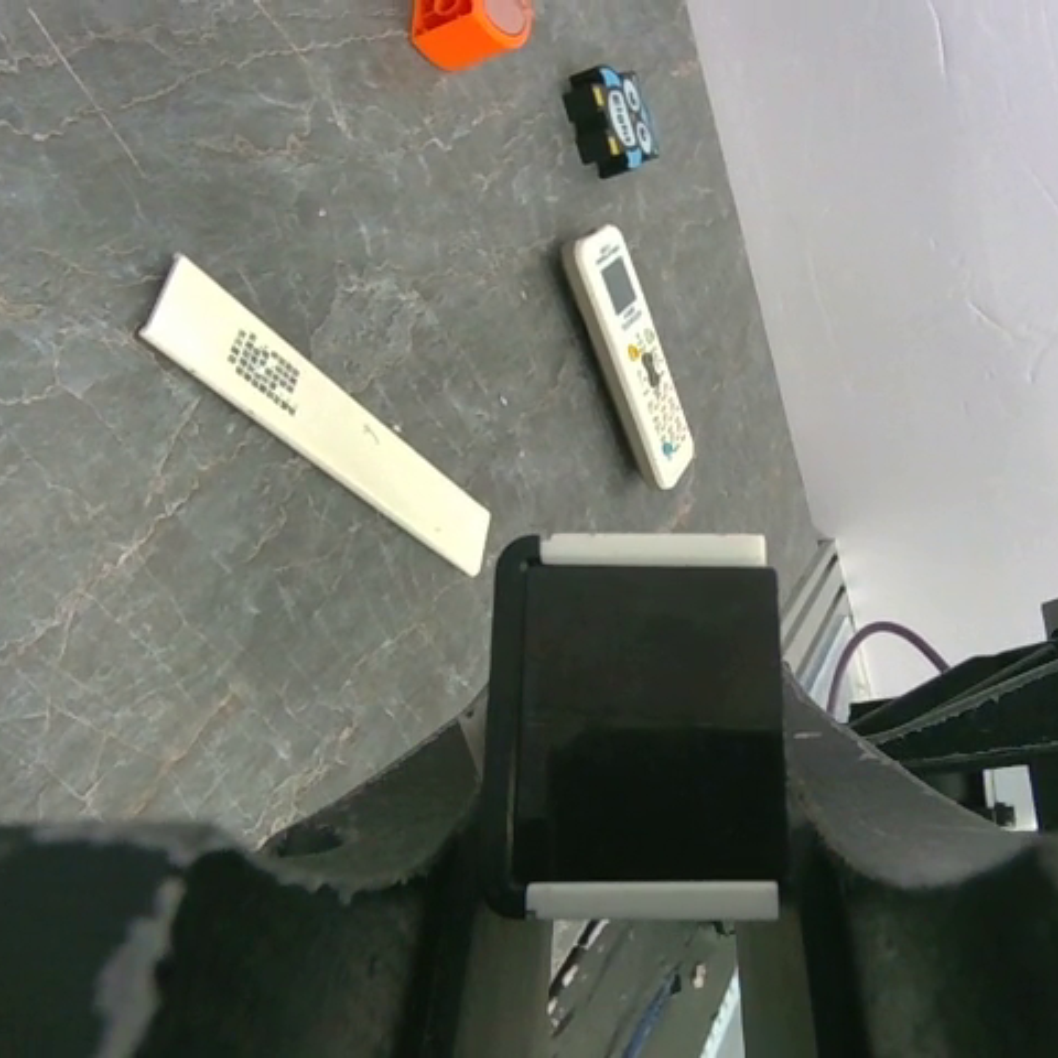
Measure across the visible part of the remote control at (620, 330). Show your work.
True size ≈ 13.0 cm
Edge pixels: (588, 236), (674, 484)
Apparent size = √((674 - 588)² + (484 - 236)²) = 262 px
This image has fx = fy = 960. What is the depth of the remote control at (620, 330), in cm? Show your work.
Distance = focal length · true size / apparent size = 960 · 13.0 / 262 = 47.6 cm
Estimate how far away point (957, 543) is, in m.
0.80
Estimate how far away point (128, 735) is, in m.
0.23
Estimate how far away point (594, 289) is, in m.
0.45
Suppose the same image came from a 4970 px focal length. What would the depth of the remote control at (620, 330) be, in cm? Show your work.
Distance = focal length · true size / apparent size = 4970 · 13.0 / 262 = 246.6 cm
